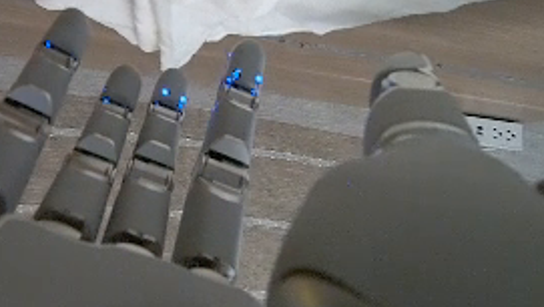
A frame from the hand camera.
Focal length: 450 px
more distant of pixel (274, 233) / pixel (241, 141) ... pixel (274, 233)
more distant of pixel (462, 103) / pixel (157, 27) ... pixel (462, 103)
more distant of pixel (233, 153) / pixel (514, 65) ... pixel (514, 65)
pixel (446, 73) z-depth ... 59.8 centimeters
